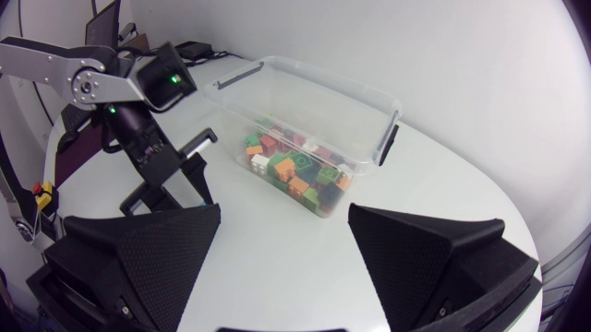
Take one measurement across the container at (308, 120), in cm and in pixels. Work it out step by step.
Physical size: about 22.8 cm
Opposite edges: (259, 176), (327, 71)
Size in pixels = sqrt((327 - 259)^2 + (176 - 71)^2) = 125 px
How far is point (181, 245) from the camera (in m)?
0.06
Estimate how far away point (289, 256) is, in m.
0.30
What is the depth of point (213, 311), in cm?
22.9
